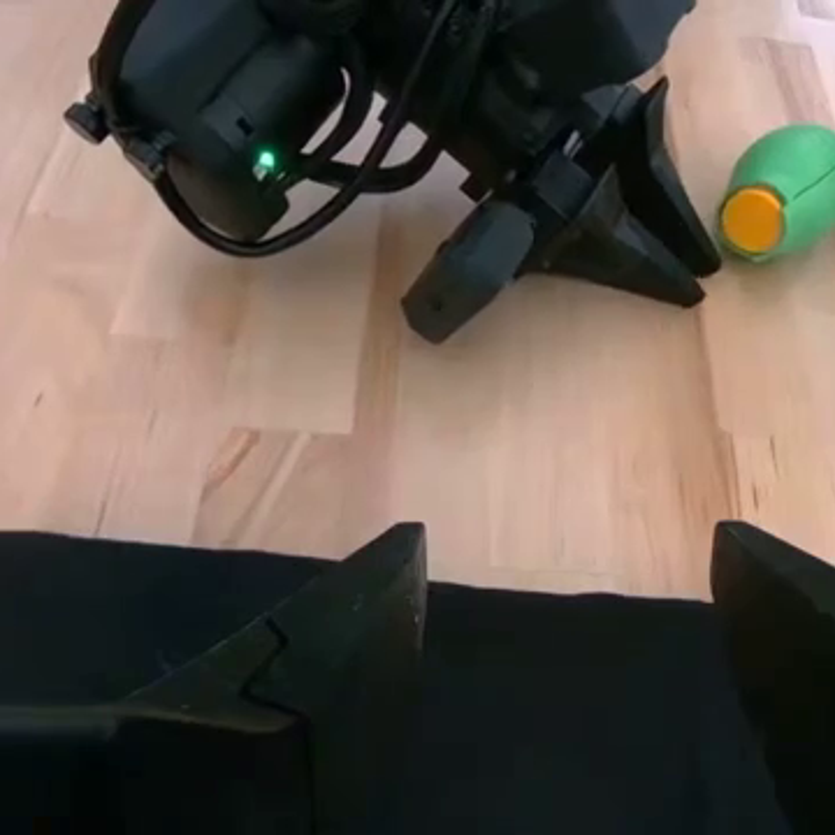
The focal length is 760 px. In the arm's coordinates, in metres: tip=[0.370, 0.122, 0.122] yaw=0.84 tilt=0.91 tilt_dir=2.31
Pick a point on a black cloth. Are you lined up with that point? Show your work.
Black cloth: pixel (585, 734)
Spot straight below the gripper: (491, 711)
Gap right in the picture: about 0.027 m
Gap up in the picture: about -0.005 m
Picture right, in the arm's axes = (cos(yaw), sin(yaw)) = (cos(0.84), sin(0.84)) = (0.667, 0.745)
Picture up, in the arm's axes = (-sin(yaw), cos(yaw)) = (-0.745, 0.667)
Move = gap right * picture right + gap up * picture up = 0.027 * (0.667, 0.745) + (-0.005) * (-0.745, 0.667) = (0.022, 0.017) m
New position = tip + move = (0.370, 0.122) + (0.022, 0.017) = (0.392, 0.139) m
Length of the move = sqrt(0.022^2 + 0.017^2) = 0.028 m
Lined up (within 0.02 m)? 0.028 >= 0.02, so no
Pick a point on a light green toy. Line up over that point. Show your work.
Light green toy: pixel (789, 189)
Spot straight below the gripper: (491, 711)
Gap right in the picture: about 0.117 m
Gap up in the picture: about 0.203 m
Picture right, in the arm's axes = (cos(yaw), sin(yaw)) = (cos(0.84), sin(0.84)) = (0.667, 0.745)
Picture up, in the arm's axes = (-sin(yaw), cos(yaw)) = (-0.745, 0.667)
Move = gap right * picture right + gap up * picture up = 0.117 * (0.667, 0.745) + 0.203 * (-0.745, 0.667) = (-0.073, 0.223) m
New position = tip + move = (0.370, 0.122) + (-0.073, 0.223) = (0.297, 0.345) m
Length of the move = sqrt((-0.073)^2 + 0.223^2) = 0.235 m
Lined up already (within 0.02 m)? 0.235 >= 0.02, so no
